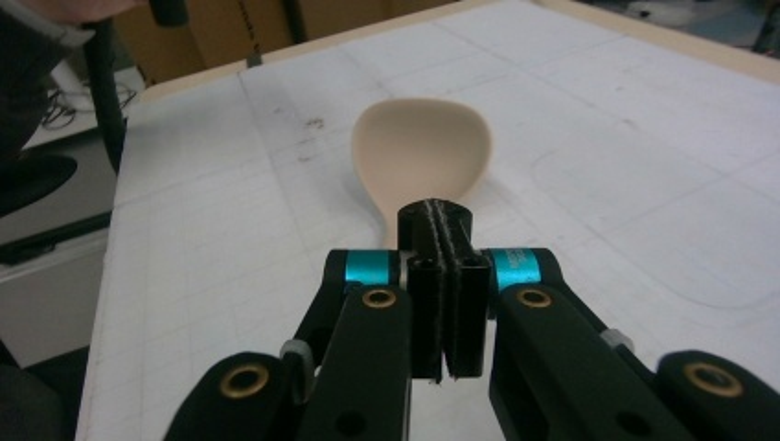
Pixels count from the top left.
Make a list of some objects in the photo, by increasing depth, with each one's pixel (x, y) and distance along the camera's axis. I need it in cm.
beige spoon: [405, 151]; 25.0 cm
black chair: [26, 180]; 32.9 cm
cardboard box: [217, 32]; 133.9 cm

